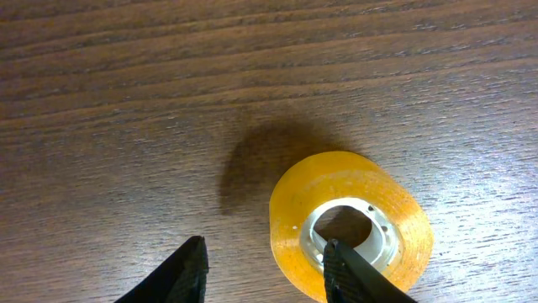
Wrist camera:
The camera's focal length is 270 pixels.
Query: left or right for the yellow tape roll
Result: right
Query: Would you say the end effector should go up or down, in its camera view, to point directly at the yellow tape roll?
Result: up
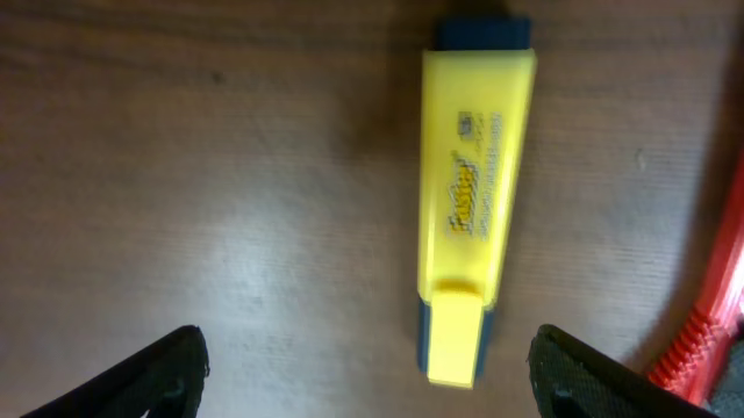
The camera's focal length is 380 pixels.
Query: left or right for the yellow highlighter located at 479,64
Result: right
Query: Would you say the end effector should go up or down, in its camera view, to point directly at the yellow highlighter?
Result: up
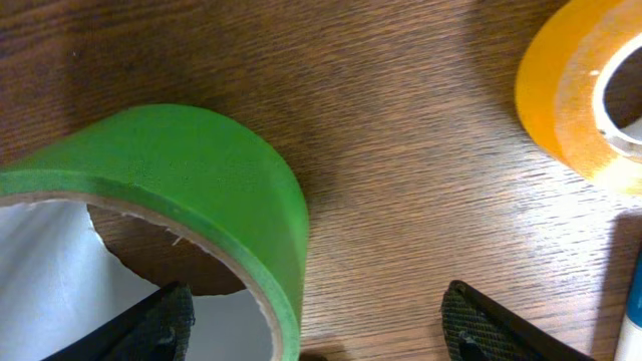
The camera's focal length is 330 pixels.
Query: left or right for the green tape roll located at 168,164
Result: left
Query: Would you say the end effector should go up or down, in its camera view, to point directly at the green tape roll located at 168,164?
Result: up
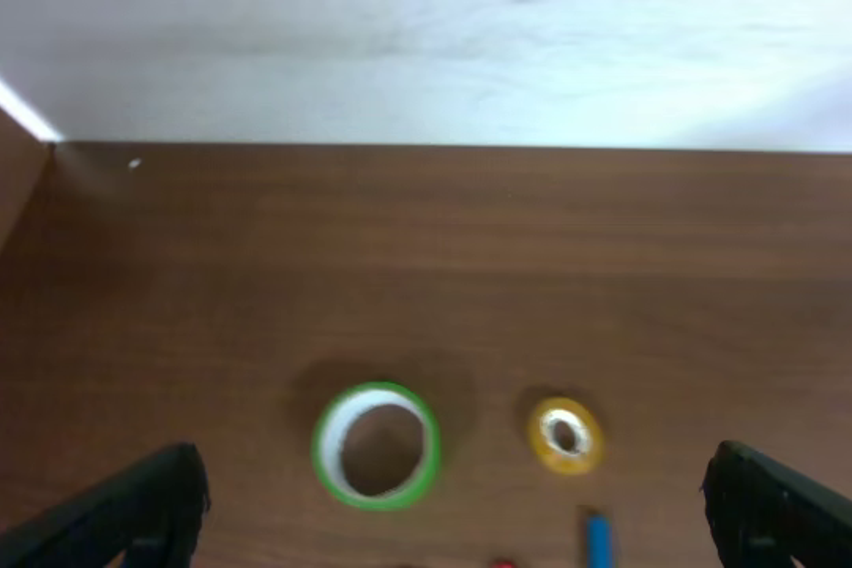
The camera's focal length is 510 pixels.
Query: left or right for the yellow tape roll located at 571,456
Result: right
